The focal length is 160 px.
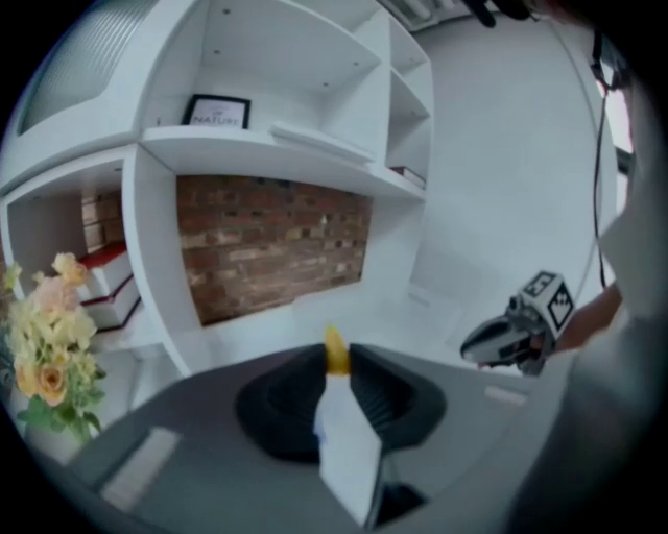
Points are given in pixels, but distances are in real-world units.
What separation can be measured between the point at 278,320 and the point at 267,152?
0.506m

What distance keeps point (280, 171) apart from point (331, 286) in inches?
21.96

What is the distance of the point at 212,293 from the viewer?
0.437m

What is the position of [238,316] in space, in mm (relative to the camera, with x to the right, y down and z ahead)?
(-361, 179, 518)

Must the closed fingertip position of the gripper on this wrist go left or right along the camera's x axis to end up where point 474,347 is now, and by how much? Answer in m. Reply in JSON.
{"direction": "right", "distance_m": 0.196}

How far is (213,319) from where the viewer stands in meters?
0.458

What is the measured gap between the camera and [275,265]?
551 millimetres

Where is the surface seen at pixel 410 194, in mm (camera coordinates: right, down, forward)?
(237, -235, 441)

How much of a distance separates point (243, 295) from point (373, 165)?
1.834ft

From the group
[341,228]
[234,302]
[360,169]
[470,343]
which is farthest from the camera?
[341,228]

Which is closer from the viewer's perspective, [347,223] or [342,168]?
[342,168]

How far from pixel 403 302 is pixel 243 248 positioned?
552 millimetres

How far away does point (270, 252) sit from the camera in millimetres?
527

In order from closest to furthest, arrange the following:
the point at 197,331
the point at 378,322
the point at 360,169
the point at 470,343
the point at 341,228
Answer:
the point at 470,343 → the point at 360,169 → the point at 197,331 → the point at 378,322 → the point at 341,228

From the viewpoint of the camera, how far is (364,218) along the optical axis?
0.756 m

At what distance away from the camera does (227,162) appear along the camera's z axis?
0.224 metres

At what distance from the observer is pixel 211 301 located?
0.441 meters

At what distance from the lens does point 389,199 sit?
59.9cm

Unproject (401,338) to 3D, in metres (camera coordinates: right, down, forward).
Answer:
(0.232, 0.246, 0.503)

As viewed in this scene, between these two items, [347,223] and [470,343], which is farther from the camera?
[347,223]

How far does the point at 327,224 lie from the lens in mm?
635

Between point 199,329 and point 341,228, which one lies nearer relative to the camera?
point 199,329

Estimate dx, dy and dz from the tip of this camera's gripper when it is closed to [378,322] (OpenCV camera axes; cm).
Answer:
(15.6, 15.5, 46.2)

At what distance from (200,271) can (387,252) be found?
69.6cm

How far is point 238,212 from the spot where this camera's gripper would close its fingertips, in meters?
0.486

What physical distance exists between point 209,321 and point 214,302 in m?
0.079

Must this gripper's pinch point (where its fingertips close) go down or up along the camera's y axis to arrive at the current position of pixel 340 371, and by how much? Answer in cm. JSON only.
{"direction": "down", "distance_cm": 2.1}
